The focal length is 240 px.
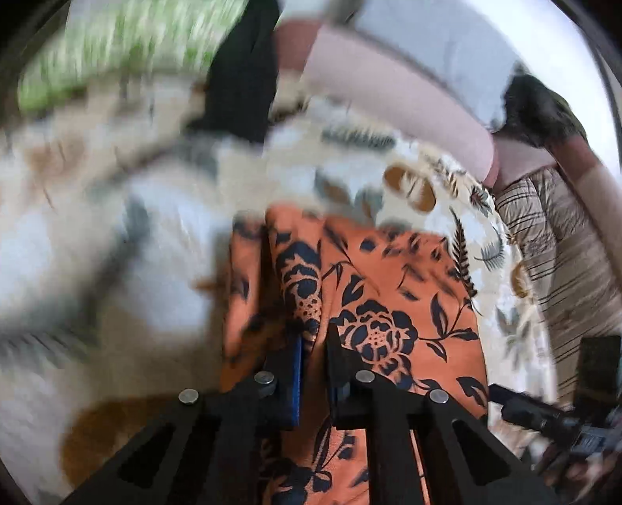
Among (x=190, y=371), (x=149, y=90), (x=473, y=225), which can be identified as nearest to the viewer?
(x=190, y=371)

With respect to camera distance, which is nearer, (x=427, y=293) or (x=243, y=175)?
(x=427, y=293)

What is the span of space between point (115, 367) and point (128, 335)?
23 millimetres

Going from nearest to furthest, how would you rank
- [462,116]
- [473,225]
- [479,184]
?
[473,225]
[462,116]
[479,184]

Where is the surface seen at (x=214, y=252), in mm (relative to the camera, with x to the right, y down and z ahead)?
(-78, -1, 185)

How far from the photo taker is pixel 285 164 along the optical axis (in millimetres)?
300

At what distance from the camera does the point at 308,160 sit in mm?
324

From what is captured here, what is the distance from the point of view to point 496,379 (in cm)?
24.3

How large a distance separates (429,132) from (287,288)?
586mm

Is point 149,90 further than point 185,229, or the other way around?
point 149,90

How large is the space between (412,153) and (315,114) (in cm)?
24.3

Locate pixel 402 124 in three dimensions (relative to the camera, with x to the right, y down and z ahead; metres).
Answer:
(0.216, -0.306, 0.487)

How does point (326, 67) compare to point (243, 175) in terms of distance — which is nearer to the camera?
point (243, 175)

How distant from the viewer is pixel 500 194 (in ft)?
2.040

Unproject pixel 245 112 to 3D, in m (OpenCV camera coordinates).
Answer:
(-0.093, -0.202, 0.296)

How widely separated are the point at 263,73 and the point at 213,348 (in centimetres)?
39.1

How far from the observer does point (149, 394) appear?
100mm

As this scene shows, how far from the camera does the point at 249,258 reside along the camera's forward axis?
0.158 metres

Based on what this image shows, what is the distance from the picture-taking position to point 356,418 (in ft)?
0.204

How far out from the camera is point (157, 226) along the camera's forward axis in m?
0.149

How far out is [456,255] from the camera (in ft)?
1.192

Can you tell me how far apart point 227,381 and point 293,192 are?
0.215 m

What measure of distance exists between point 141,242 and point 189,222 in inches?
1.77
